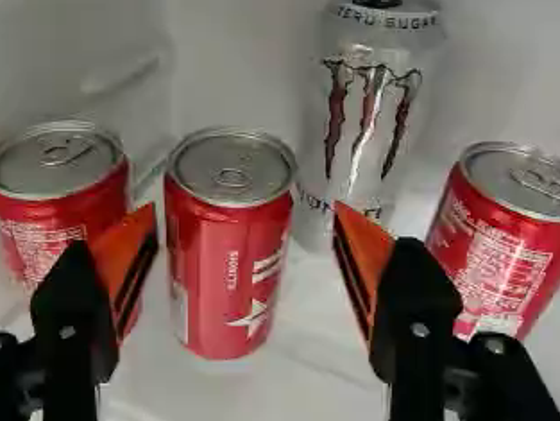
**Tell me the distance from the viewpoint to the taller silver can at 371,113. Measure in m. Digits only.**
0.210

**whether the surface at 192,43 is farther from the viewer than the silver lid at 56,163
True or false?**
true

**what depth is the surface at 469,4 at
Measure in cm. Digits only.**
23.0

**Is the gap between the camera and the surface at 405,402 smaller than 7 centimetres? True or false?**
false

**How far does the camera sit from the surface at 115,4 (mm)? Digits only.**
221

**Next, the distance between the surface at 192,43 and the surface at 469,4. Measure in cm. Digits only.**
17.3

